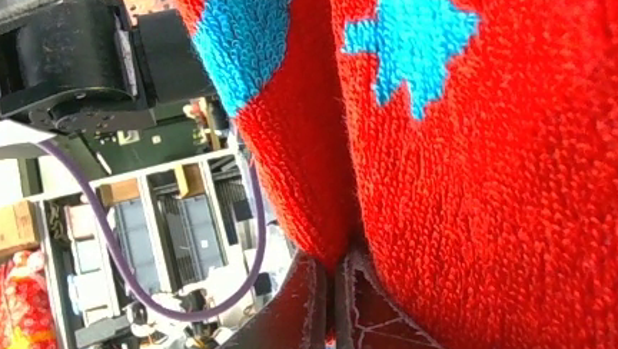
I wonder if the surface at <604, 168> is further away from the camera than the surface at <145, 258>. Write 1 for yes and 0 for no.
0

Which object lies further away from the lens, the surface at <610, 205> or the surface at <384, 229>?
surface at <384, 229>

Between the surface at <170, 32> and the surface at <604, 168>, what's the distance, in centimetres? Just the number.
36.5

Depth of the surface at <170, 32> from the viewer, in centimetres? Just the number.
40.8

